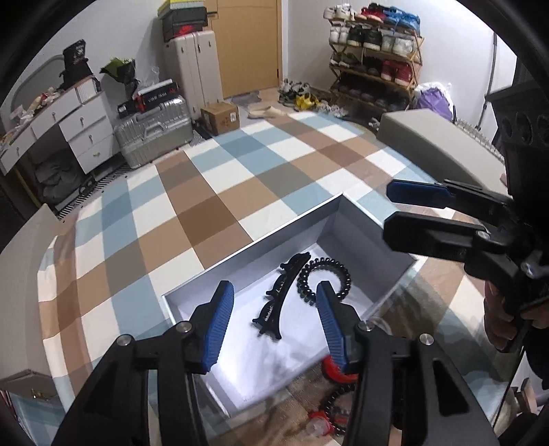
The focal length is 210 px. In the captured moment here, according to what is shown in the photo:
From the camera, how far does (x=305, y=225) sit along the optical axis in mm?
191

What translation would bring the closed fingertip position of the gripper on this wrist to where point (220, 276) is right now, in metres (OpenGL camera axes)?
(-0.042, 0.002, -0.029)

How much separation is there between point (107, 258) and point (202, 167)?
0.209m

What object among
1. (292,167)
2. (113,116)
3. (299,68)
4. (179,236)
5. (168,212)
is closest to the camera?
(179,236)

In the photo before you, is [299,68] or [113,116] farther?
[299,68]

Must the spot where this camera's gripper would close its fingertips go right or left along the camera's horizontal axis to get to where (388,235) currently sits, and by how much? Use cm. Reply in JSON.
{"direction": "right", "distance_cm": 5.1}

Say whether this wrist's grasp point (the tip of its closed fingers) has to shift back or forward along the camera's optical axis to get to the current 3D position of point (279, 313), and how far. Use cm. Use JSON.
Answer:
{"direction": "forward", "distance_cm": 5.0}

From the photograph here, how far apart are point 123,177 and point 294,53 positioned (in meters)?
2.004

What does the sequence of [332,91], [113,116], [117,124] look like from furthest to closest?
[332,91], [113,116], [117,124]

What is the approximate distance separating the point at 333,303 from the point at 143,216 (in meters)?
0.284

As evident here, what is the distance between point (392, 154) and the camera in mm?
353

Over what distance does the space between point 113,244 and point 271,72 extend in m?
2.357

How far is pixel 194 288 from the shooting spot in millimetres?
148

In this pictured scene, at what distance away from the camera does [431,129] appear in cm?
35.5

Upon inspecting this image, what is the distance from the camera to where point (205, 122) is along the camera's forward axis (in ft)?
4.102

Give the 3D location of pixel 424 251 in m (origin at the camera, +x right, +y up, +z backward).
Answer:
(0.067, -0.008, -0.077)

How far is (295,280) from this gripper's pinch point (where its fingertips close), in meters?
0.079

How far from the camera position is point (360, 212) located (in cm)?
18.2

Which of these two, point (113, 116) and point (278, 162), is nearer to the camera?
point (278, 162)

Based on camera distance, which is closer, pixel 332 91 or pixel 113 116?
pixel 113 116

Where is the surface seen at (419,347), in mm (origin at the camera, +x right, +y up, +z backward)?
(54, -42, -56)

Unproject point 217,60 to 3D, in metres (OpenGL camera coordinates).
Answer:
(-0.393, 1.183, -1.033)

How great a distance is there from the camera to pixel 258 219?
256 mm

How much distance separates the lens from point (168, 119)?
987 millimetres

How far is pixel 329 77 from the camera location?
1.513m

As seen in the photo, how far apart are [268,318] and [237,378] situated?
0.063m

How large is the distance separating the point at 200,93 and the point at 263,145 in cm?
123.2
